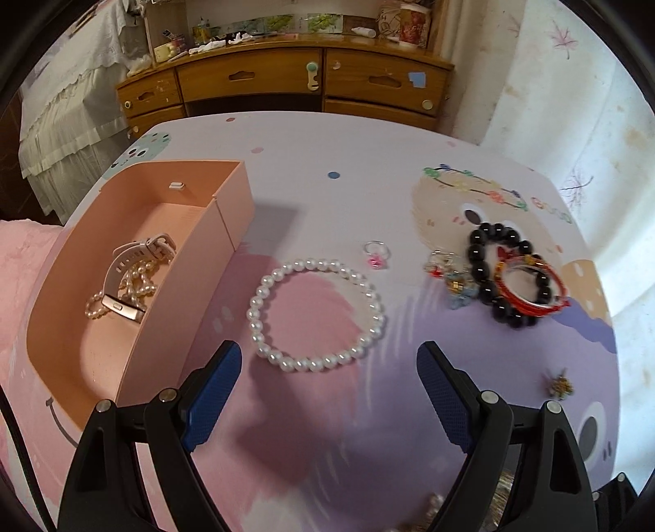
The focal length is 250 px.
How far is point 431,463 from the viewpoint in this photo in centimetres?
9.7

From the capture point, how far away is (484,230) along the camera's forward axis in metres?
0.167

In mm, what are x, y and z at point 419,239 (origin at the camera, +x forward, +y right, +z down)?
(172, 68, -28)

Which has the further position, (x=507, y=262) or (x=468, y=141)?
(x=468, y=141)

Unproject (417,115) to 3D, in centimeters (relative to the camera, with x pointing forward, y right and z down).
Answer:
(57.4, 26.1, -46.3)

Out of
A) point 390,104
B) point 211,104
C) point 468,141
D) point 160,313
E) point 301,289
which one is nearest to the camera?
point 160,313

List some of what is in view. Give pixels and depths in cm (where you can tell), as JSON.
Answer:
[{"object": "peach jewelry box", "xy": [135, 352], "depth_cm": 8.1}, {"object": "white pearl bracelet", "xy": [315, 313]}, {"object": "cartoon-printed table", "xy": [328, 152], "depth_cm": 22.7}, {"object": "black bead bracelet", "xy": [487, 270]}, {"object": "small pink ring", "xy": [379, 251]}, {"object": "watch", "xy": [123, 307], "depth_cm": 10.9}]

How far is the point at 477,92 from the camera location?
351 mm

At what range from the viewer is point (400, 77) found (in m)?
0.487

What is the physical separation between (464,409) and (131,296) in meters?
0.191

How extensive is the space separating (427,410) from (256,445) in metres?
0.090

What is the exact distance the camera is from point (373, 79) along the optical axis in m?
0.510

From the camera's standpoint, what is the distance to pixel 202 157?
0.738ft

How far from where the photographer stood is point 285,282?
5.96 inches

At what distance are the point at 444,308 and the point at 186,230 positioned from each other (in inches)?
7.46

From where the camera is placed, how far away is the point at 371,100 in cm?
57.1

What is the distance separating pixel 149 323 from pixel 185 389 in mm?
39

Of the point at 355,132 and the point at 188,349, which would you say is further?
the point at 355,132
